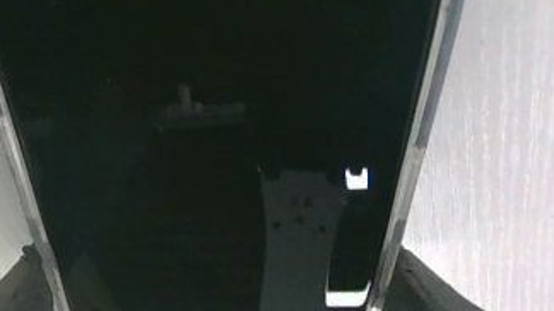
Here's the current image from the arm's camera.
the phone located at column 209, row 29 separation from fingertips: 6.1 centimetres
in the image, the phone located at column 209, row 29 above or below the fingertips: above
